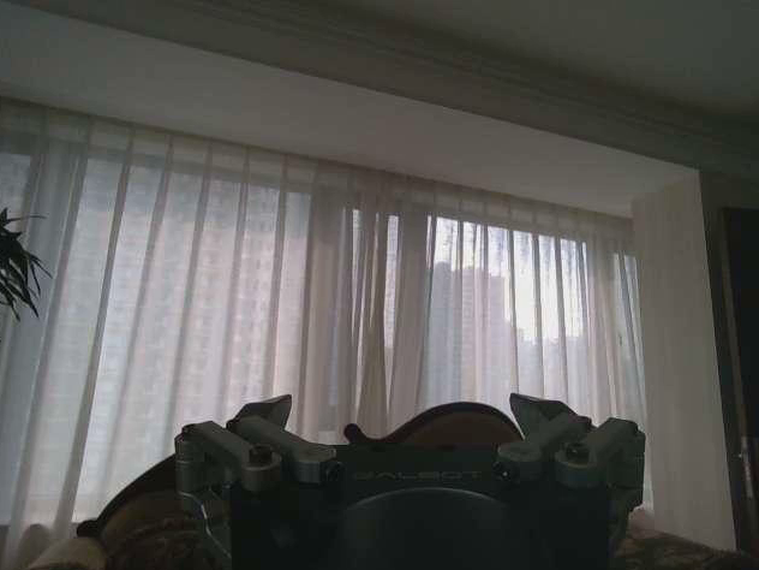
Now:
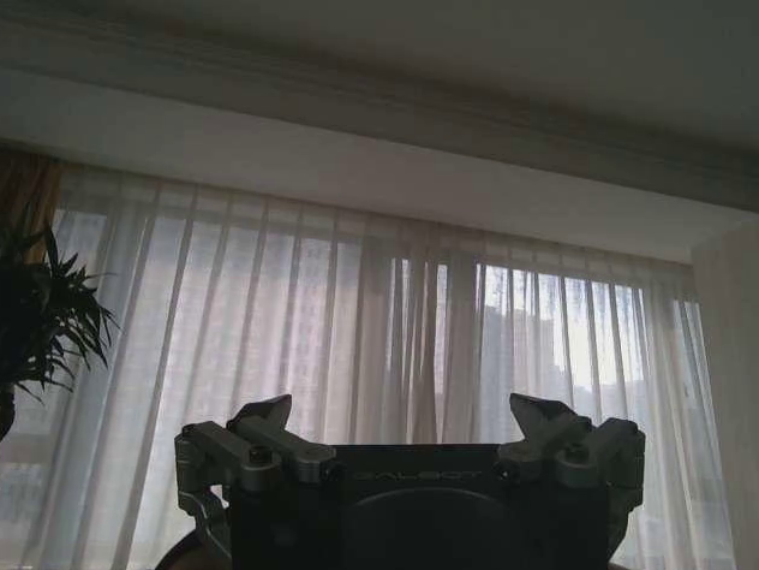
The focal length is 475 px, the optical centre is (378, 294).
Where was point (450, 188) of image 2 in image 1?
[401, 136]
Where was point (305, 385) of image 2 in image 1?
[254, 339]
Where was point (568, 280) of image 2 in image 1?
[516, 233]
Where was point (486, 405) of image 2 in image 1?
[435, 356]
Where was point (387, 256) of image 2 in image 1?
[337, 206]
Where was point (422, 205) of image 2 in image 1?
[372, 153]
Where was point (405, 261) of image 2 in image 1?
[356, 211]
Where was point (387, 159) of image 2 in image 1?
[335, 103]
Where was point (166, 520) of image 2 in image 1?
[110, 474]
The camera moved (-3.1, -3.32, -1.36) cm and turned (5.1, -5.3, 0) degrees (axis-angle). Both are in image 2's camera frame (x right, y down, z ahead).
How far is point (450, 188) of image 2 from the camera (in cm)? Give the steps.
Same point in image 1: (401, 136)
Lens distortion: small
Without the rotation = (401, 136) rotated by (-5.1, 5.3, 0) degrees = (444, 181)
Parallax in y = 181 - 188 = -7 px, too small to triangulate
Estimated depth: about 221.6 cm
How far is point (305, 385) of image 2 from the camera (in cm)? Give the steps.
Same point in image 1: (254, 339)
Lens distortion: small
Without the rotation = (254, 339) rotated by (-5.1, 5.3, 0) degrees = (299, 381)
Parallax in x = 299 - 305 = -6 px, too small to triangulate
Estimated depth: about 240.5 cm
